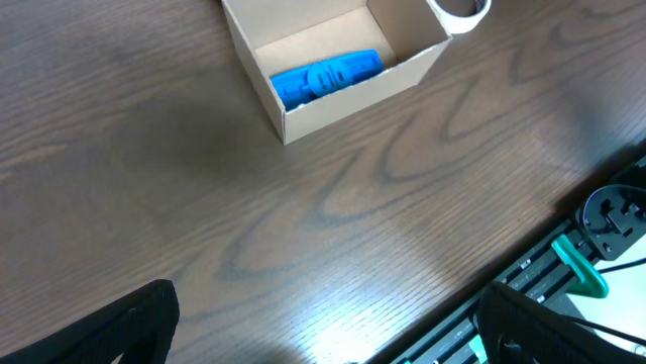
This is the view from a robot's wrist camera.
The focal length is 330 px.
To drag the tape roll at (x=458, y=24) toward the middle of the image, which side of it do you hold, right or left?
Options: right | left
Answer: left
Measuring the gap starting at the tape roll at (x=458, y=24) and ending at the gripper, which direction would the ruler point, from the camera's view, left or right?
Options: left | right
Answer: left
